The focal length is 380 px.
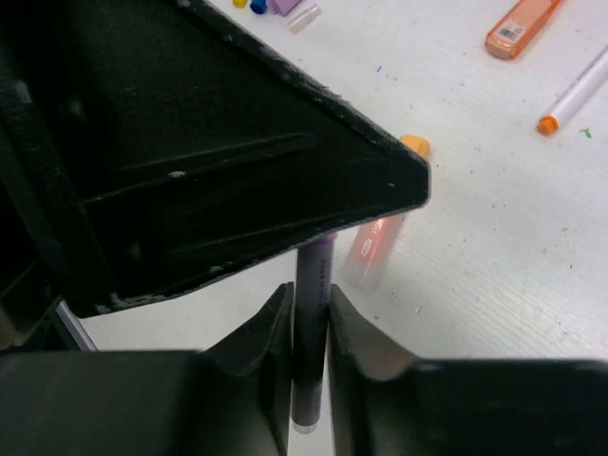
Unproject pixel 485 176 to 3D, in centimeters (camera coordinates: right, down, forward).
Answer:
(12.3, -4.1, 26.2)

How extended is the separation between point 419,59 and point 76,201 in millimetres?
304

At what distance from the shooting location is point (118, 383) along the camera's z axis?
0.03 meters

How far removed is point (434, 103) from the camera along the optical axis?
289mm

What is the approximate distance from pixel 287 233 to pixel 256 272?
221mm

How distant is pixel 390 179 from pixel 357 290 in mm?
188

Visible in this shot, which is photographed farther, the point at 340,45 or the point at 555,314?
the point at 340,45

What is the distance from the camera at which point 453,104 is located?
0.931 feet

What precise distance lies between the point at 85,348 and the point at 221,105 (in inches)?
13.81

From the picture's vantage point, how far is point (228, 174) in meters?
0.08

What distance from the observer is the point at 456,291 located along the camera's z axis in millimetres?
249

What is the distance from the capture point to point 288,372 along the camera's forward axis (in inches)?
4.16

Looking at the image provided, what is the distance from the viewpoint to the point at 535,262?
0.24 meters

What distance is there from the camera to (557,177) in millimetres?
246

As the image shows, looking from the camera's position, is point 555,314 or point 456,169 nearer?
point 555,314

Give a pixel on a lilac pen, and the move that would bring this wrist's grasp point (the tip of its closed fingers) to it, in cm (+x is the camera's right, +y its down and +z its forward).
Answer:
(312, 323), offset (0.2, 1.1, -2.8)

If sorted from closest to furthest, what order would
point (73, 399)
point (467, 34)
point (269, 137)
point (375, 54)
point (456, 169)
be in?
point (73, 399) < point (269, 137) < point (456, 169) < point (467, 34) < point (375, 54)

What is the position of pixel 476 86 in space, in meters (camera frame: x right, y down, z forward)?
(0.125, -0.111, 0.281)
